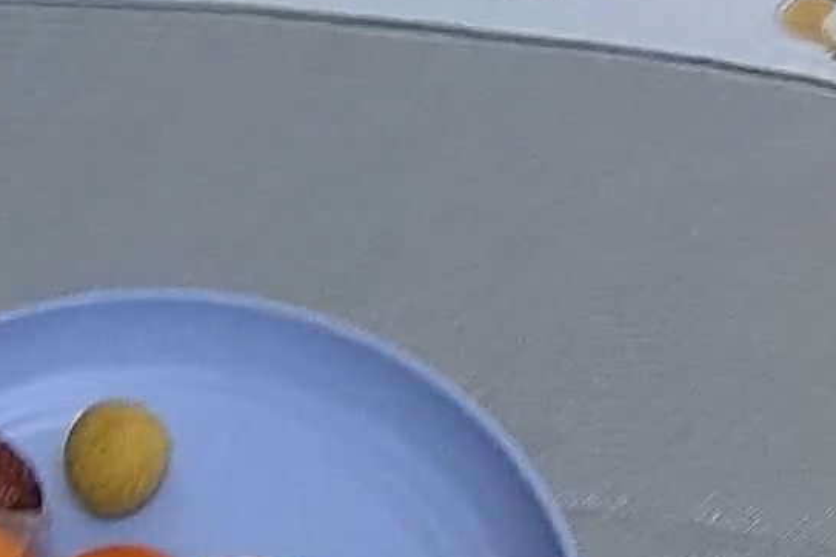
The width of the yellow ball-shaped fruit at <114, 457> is twenty-six millimetres.
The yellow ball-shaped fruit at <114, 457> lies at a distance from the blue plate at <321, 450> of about fifty-one millimetres.
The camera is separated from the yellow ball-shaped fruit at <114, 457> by two hundred seventy-three millimetres.
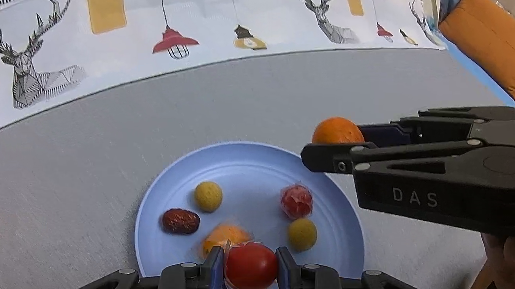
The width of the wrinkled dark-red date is twenty-one millimetres.
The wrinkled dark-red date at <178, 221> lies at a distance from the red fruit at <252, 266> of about one hundred sixteen millimetres.
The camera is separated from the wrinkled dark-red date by two hundred thirty-one millimetres.
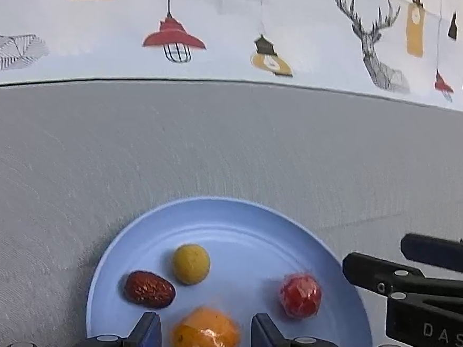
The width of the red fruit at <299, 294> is thirty millimetres.
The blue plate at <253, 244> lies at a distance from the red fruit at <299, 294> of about fifty-nine millimetres.
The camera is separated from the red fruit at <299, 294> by two hundred sixty-three millimetres.
